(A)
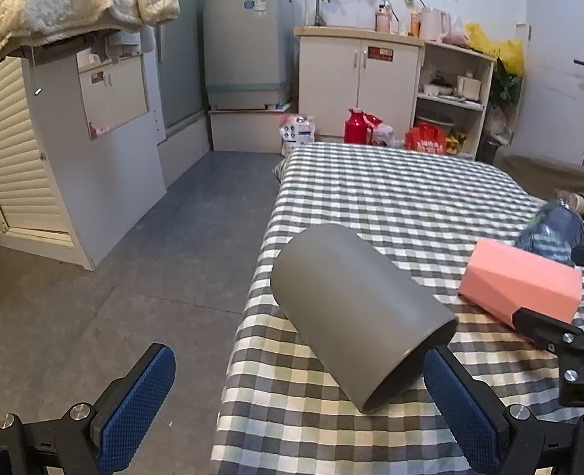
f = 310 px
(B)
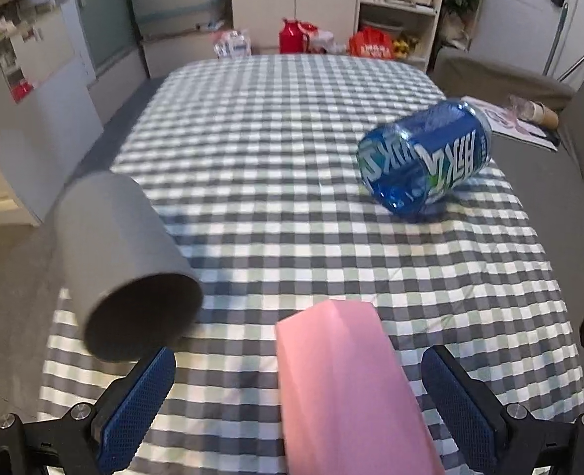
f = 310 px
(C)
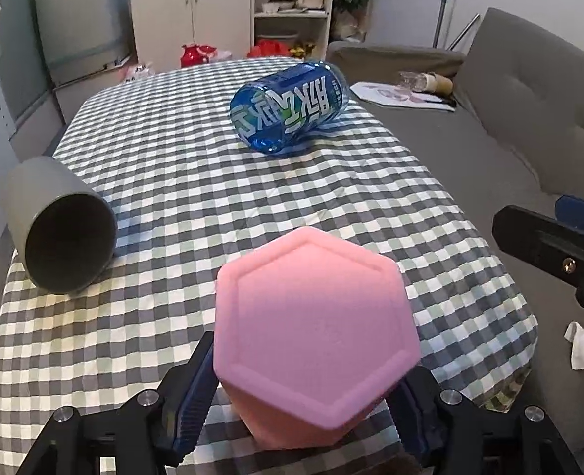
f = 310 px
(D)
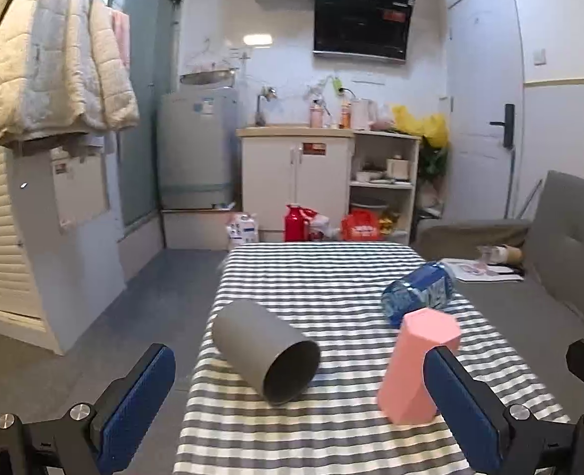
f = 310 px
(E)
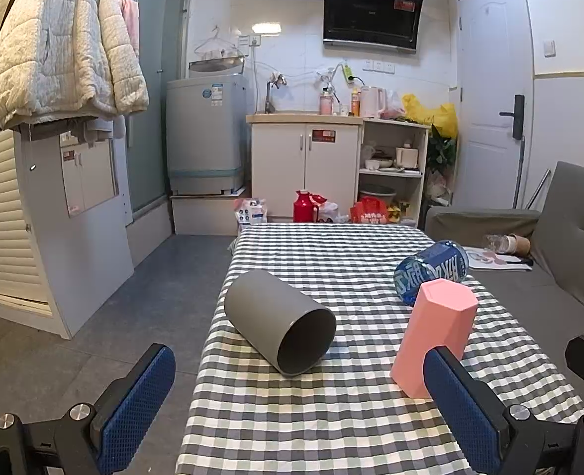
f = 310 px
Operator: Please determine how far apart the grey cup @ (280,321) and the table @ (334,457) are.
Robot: About 0.12 metres.
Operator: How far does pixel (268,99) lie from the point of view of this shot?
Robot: About 2.15 metres.
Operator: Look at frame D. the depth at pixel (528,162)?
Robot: About 1.16 metres.
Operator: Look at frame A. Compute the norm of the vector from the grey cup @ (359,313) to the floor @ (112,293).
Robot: About 1.02 metres.
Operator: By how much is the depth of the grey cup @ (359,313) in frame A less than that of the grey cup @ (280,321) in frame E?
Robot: 0.11 metres.
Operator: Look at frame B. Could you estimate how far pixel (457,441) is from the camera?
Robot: About 0.07 metres.
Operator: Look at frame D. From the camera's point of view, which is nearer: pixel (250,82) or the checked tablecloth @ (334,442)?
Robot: The checked tablecloth @ (334,442).
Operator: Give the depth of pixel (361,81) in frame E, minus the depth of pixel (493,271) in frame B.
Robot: 1.93 metres.
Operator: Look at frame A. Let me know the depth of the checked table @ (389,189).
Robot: About 0.37 metres.
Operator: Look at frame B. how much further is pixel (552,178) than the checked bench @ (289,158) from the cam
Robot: About 0.33 metres.
